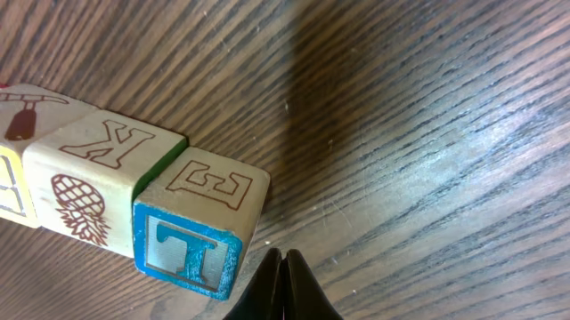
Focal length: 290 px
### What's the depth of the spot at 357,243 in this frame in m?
0.105 m

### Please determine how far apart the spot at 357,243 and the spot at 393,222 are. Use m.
0.016 m

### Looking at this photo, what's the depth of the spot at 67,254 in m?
0.147 m

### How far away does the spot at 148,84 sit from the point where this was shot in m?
0.091 m

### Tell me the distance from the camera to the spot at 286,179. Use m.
0.098 m

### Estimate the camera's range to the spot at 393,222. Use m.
0.098 m

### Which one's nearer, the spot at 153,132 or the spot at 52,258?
the spot at 153,132

